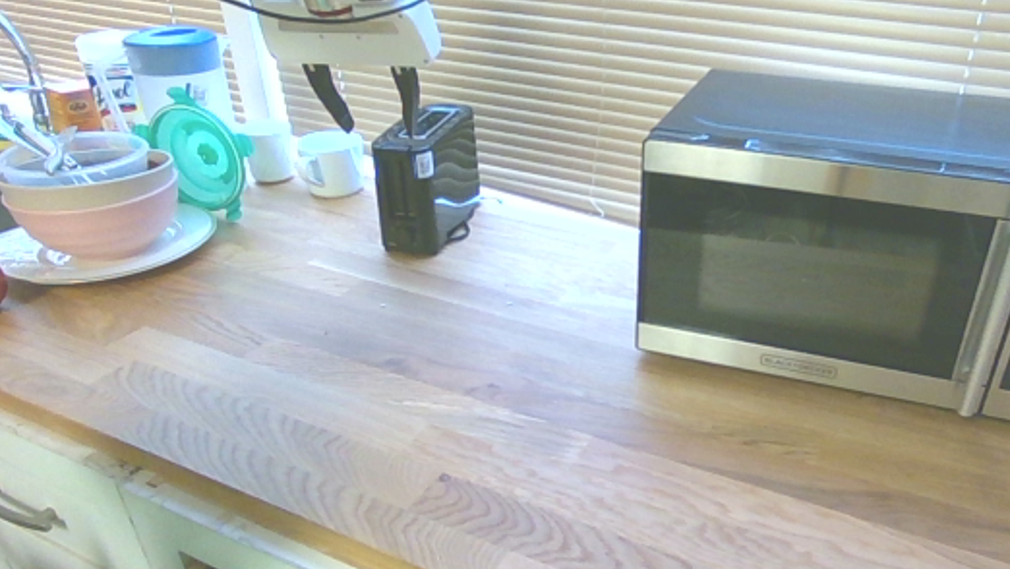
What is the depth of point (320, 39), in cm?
82.1
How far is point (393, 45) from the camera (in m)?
0.81
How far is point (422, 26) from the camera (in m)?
0.78
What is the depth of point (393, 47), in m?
0.81
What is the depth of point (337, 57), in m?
0.83
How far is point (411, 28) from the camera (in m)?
0.79
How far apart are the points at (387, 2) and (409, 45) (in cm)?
5.1
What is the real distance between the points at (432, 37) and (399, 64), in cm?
5.6
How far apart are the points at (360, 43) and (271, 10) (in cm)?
9.7
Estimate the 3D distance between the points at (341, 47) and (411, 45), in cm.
8.2
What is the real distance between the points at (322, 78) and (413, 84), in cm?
10.7
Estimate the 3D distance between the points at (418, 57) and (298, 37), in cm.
13.5
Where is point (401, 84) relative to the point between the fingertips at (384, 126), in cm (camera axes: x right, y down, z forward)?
3.8, -3.2, -6.5
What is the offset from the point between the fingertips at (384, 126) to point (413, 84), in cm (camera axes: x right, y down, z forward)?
5.0, -3.4, -6.1
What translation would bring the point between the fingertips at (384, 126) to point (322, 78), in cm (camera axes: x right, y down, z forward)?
-5.6, -4.3, -5.1
